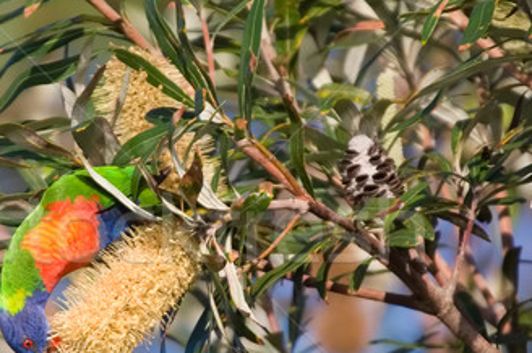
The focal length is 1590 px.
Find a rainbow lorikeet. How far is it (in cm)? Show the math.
Location: (59, 251)
Edge pixels: (7, 342), (111, 167)
Span in the image = sqrt((111 - 7)^2 + (342 - 167)^2) = 204 px
Physical span: about 13.0 cm
Distance = focal length * physical span / span in the image = 1590 * 13.0 / 204 = 101.3 cm
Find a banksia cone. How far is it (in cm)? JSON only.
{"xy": [122, 298], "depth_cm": 99.5}
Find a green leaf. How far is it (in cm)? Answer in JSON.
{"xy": [250, 52], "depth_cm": 101.7}
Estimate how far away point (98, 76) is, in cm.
103.7
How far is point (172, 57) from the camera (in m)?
1.013
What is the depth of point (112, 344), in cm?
99.3
